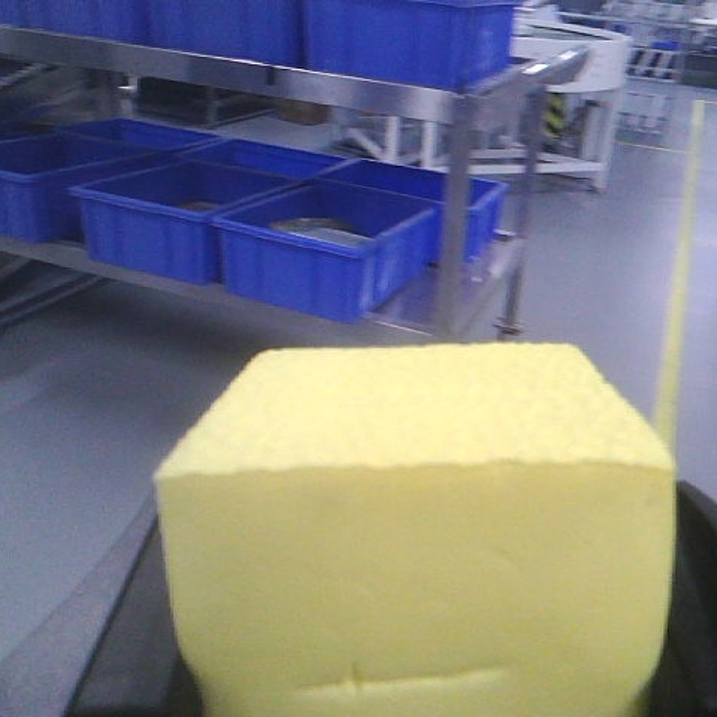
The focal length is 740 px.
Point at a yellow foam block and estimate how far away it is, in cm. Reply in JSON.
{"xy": [421, 523], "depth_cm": 7.7}
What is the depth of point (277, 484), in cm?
7.5
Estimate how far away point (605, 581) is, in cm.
8.1
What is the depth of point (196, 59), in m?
1.418
